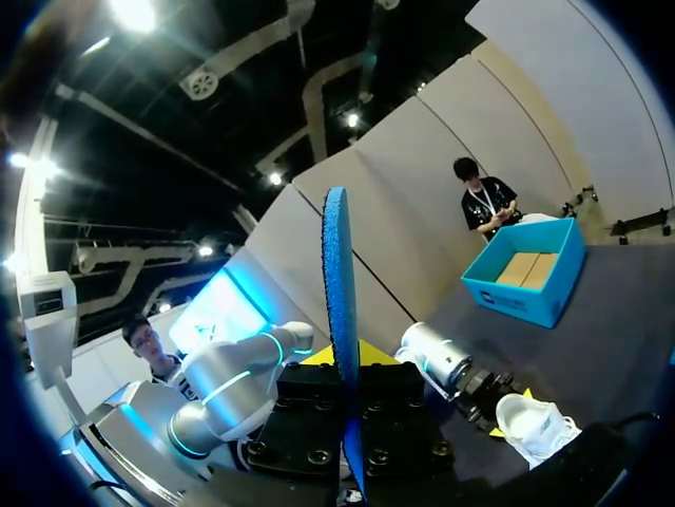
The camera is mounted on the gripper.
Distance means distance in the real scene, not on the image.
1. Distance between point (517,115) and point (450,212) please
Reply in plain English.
The estimated distance from point (450,212) to point (517,115) is 1.25 m.
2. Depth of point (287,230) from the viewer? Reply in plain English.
Point (287,230) lies at roughly 1.76 m from the camera.
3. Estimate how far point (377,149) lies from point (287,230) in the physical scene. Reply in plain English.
The distance separating point (287,230) and point (377,149) is roughly 1.08 m.
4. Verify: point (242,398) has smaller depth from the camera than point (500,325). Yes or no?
Yes
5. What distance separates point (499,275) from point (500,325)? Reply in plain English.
The distance from point (499,275) to point (500,325) is 0.27 m.
